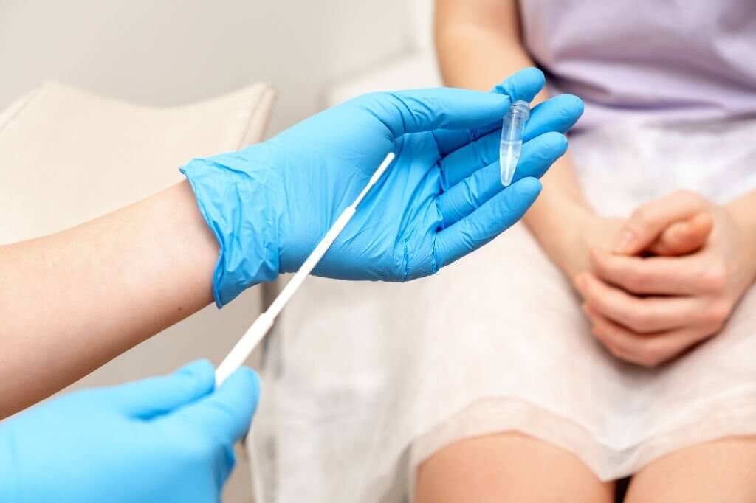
### How wide does the hand have to open to take the blue nitrile glove near column 406, row 198?
Options: 140 mm | 54 mm | 87 mm
87 mm

### Please estimate the real-world length of the plastic test tube, taking its longest visible dimension.
Options: 40 mm | 28 mm
40 mm

